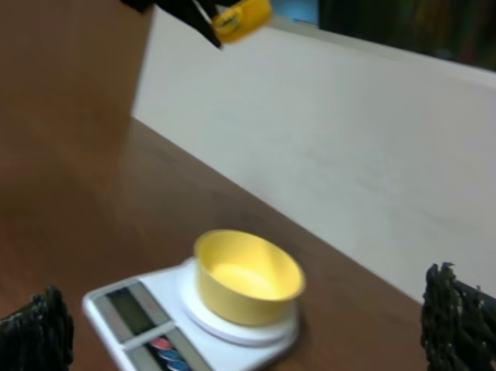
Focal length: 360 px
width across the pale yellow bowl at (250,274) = 11 centimetres
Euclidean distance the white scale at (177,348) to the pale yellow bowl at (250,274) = 13 centimetres
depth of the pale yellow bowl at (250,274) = 42 centimetres
